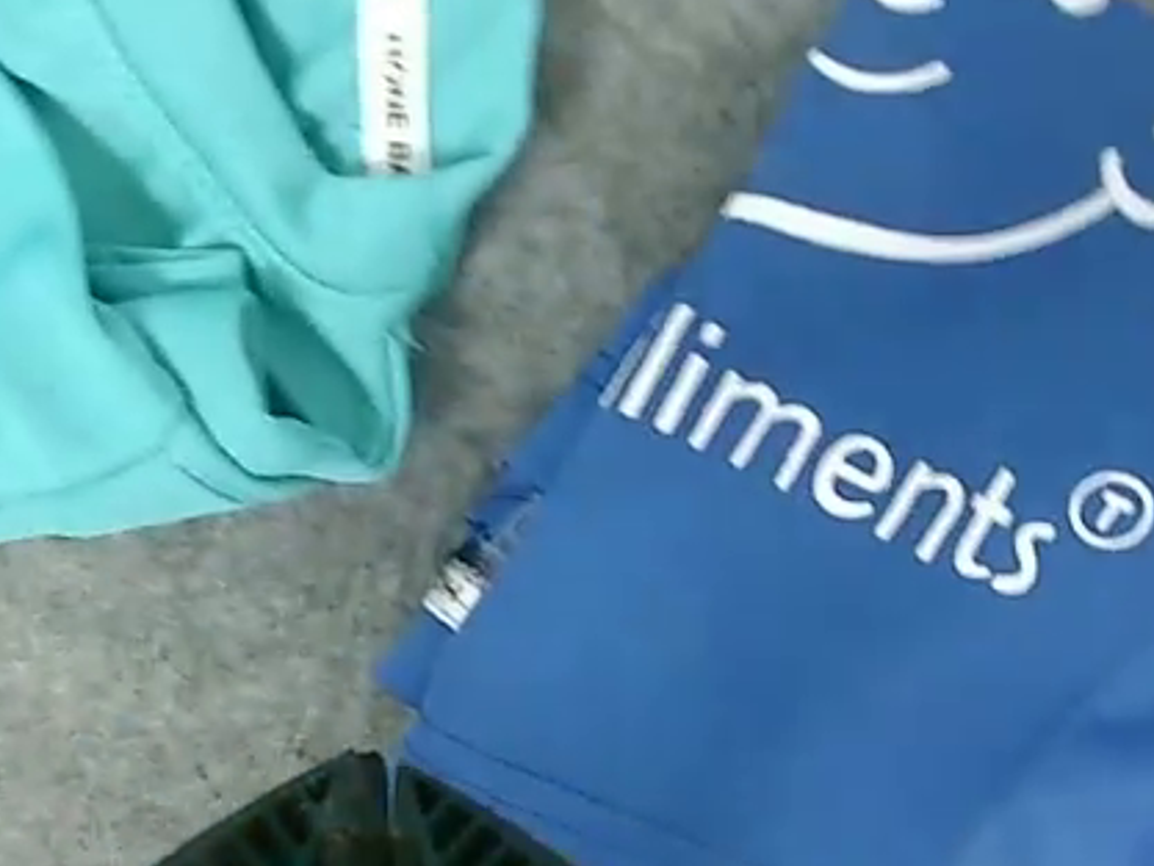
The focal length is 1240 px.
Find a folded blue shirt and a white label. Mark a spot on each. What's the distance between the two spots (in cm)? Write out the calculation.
Folded blue shirt: pixel (945, 563), depth ≈ 20.3 cm
White label: pixel (394, 53), depth ≈ 19.0 cm
Gap in the image plane ≈ 11.7 cm
Depth gap = 20.3 − 19.0 = 1.3 cm
Distance = √(gap in the image plane² + depth gap²) = √(11.7² + 1.3²) = 11.8 cm
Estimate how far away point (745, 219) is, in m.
0.190
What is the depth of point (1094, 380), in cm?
19.5
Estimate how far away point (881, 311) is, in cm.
19.2
